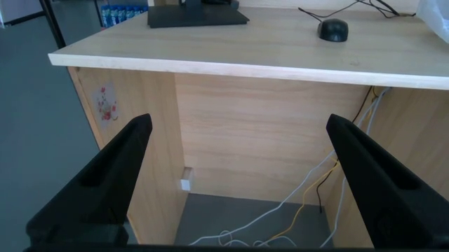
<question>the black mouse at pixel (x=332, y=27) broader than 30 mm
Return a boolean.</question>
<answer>True</answer>
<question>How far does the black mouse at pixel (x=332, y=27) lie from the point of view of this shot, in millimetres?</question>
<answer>About 418 mm</answer>
